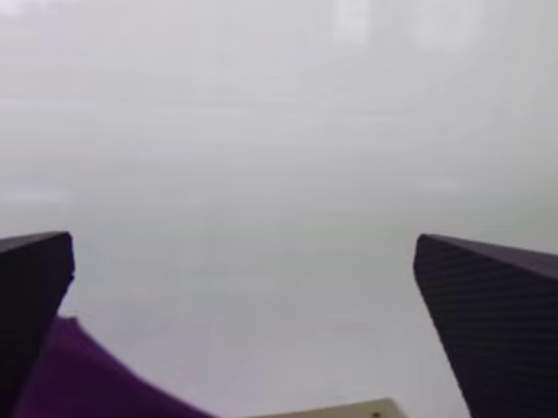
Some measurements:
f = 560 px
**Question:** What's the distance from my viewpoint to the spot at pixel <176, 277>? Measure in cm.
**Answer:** 46.3 cm.

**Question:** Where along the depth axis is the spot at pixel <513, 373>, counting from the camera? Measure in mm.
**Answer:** 78 mm.

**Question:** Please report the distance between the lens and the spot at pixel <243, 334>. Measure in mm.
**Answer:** 498 mm.

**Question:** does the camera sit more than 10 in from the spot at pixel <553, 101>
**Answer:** Yes.

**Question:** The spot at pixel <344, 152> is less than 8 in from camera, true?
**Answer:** No.

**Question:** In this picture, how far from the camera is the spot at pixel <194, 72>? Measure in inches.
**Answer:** 16.5 in.

